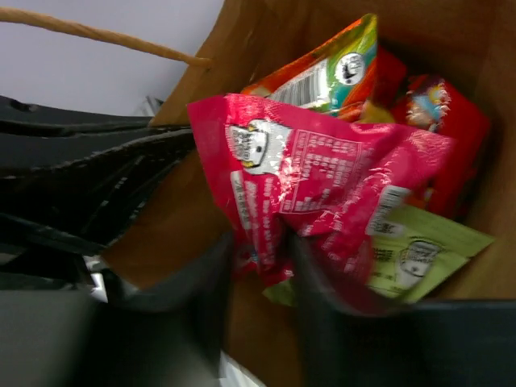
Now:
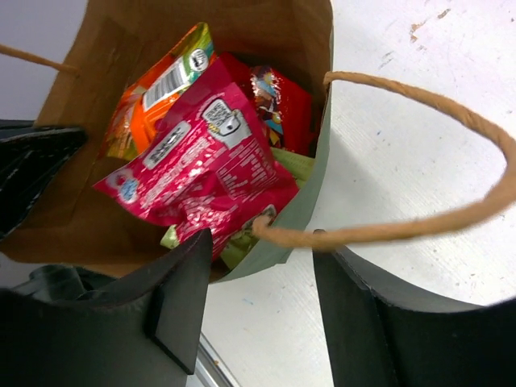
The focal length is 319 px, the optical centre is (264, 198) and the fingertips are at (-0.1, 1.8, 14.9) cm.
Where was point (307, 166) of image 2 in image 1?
[470, 241]
